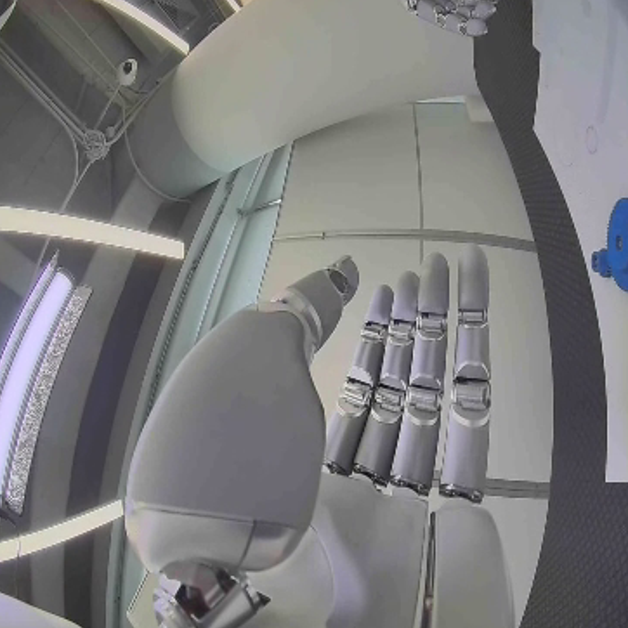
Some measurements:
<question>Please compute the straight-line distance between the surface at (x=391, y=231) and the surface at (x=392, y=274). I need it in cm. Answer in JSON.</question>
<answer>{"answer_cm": 21.1}</answer>
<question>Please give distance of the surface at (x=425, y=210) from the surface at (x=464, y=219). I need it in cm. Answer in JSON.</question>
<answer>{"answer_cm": 20.2}</answer>
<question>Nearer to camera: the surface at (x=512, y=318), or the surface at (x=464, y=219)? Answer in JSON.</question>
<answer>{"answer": "surface at (x=512, y=318)"}</answer>
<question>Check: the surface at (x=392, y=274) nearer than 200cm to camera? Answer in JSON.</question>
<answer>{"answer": true}</answer>
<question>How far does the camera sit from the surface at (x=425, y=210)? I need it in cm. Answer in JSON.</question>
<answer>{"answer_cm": 112.5}</answer>
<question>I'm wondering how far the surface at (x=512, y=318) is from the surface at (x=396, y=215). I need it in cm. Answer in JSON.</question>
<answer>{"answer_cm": 69.7}</answer>
